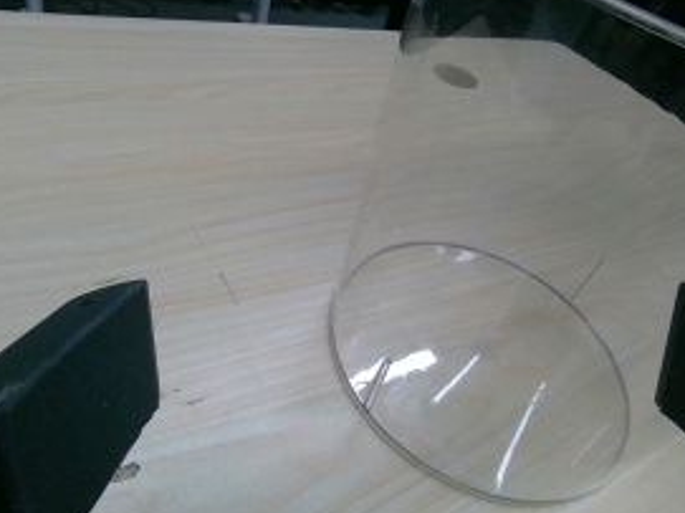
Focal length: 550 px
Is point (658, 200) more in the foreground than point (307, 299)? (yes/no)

Yes

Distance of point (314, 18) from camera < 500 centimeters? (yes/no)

Yes

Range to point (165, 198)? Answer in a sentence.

The depth is 26.9 centimeters.

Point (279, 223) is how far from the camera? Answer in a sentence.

The camera is 27.6 centimeters from point (279, 223).

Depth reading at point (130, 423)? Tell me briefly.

Somewhere near 8.5 centimeters.

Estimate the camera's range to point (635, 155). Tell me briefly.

Around 10.9 centimeters.

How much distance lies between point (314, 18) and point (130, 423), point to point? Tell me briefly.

~260.8 centimeters

